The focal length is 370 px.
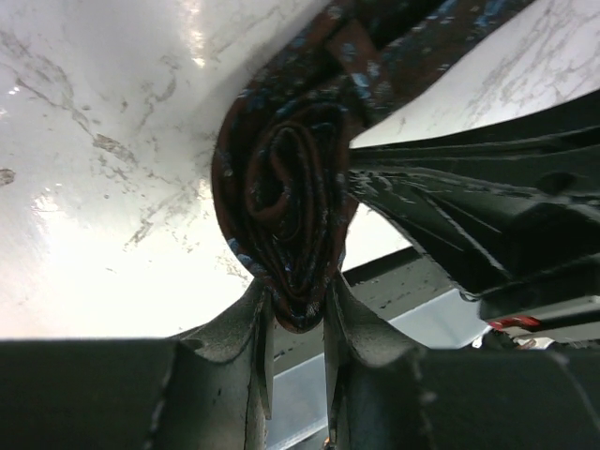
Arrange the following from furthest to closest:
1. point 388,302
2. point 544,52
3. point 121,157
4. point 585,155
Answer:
point 388,302 → point 544,52 → point 121,157 → point 585,155

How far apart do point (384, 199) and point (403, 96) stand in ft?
0.139

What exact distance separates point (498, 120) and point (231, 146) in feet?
0.609

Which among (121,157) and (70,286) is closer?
(121,157)

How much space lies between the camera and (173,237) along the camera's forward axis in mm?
169

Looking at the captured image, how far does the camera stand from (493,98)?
21.4 centimetres

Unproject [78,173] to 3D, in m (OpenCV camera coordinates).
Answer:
(-0.078, -0.018, 0.125)

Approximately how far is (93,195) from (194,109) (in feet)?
0.161

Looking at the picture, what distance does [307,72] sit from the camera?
130 millimetres

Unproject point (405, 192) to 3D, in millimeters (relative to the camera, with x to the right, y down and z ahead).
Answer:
(39, -13, 143)

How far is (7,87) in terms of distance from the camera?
9.8 centimetres

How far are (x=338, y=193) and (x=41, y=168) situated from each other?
0.322 feet

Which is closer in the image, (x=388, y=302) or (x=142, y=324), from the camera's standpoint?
(x=142, y=324)

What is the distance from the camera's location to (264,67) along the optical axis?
0.129 metres

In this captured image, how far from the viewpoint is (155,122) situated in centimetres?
12.5

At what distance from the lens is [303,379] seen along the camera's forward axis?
1.371 ft

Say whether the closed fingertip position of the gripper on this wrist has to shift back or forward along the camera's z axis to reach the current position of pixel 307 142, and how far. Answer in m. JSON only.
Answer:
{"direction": "back", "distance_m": 0.021}

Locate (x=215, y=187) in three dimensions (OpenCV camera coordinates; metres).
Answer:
(-0.032, -0.014, 0.130)

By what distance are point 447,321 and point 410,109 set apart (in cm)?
47.1

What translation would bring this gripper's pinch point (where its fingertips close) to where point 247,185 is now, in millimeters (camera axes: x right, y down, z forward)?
(-18, -33, -22)

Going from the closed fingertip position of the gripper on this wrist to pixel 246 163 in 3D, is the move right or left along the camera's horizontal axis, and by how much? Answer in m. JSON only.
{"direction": "left", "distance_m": 0.020}

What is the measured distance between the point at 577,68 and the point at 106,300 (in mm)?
311

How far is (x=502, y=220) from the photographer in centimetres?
13.5

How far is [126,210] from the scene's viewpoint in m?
0.145

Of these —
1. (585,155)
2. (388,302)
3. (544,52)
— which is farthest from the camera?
(388,302)

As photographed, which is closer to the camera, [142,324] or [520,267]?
[520,267]

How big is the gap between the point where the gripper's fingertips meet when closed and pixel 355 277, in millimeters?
163
